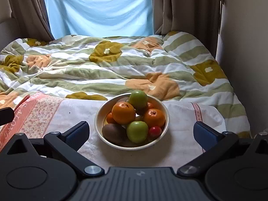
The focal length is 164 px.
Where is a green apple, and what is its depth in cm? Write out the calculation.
Position in the image: (138, 99)
Opposite edges: (131, 92), (146, 106)
Size in the image = √((146 - 131)² + (106 - 92)²) = 21 px
Real size ≈ 5.4 cm
Depth = focal length · real size / size in the image = 164 · 5.4 / 21 = 42.2 cm
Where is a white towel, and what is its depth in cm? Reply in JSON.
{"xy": [183, 125], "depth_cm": 43.4}
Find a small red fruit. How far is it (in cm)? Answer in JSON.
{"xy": [155, 131], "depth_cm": 37.0}
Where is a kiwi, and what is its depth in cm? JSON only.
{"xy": [113, 133], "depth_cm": 37.3}
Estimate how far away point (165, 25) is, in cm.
127.4
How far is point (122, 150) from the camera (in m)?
0.348
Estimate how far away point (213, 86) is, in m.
0.785
